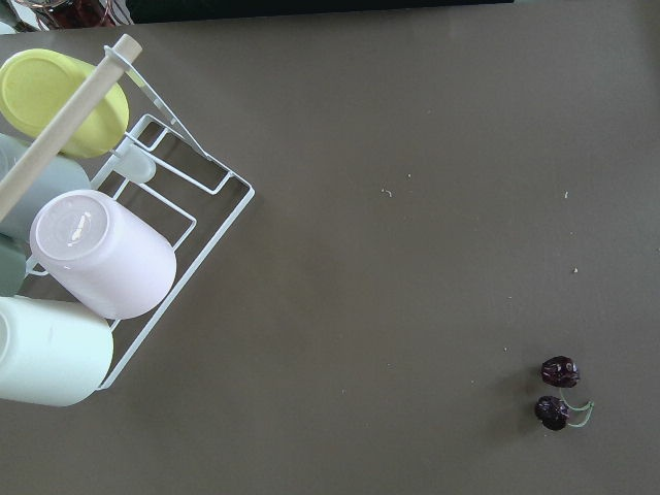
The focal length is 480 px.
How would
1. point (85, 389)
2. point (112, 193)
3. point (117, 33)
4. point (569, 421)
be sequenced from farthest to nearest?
point (117, 33)
point (112, 193)
point (569, 421)
point (85, 389)

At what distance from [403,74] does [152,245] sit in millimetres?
296

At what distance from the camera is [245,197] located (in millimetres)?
450

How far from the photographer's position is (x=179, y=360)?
0.433 metres

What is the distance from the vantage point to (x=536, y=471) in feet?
1.337

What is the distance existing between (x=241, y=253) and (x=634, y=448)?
38.4 cm

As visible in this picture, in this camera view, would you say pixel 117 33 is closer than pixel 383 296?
No

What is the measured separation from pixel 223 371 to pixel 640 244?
397 mm

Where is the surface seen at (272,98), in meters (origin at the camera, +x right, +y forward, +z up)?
(-0.057, 0.474, 0.150)

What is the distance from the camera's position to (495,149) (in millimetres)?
458

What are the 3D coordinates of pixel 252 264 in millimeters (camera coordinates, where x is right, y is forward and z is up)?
(-73, 446, -13)

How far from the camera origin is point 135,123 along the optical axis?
1.547ft

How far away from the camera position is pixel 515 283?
17.16 inches

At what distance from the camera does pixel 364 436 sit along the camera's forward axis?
41.7cm

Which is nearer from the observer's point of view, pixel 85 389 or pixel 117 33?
pixel 85 389

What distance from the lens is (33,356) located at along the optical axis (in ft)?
0.949

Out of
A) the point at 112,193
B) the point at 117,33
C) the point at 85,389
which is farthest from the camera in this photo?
the point at 117,33

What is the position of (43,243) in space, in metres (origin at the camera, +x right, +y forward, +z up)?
(-0.172, 0.287, 0.004)

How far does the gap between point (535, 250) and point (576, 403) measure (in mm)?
138

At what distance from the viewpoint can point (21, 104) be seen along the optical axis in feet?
1.008

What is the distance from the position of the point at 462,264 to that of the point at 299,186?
0.169 meters

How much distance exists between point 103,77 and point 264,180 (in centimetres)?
18.6

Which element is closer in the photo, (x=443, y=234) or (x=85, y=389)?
(x=85, y=389)
